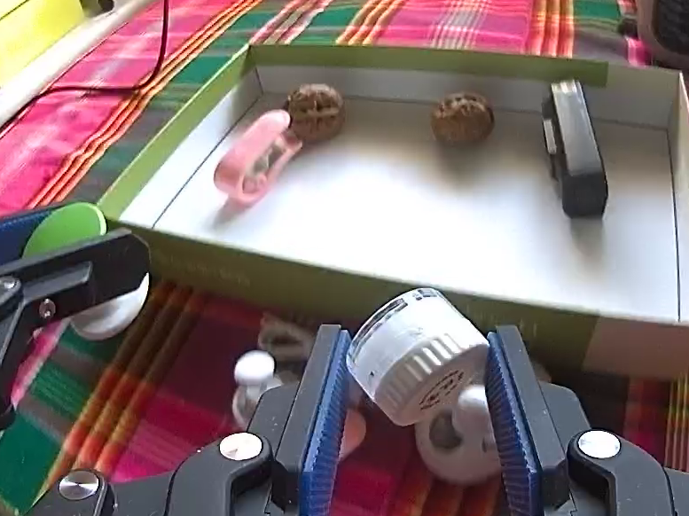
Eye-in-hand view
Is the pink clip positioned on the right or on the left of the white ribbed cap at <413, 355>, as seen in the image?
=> left
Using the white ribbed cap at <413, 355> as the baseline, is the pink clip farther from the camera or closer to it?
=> farther
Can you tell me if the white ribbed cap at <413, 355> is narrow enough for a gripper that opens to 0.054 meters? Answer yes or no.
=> yes
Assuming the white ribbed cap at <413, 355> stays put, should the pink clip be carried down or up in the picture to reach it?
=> down
